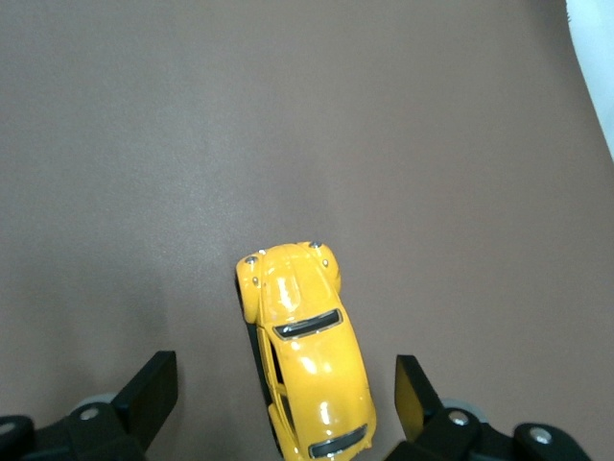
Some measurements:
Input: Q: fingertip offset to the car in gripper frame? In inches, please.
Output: 0.4 in to the right; 0.6 in up; 0.6 in back
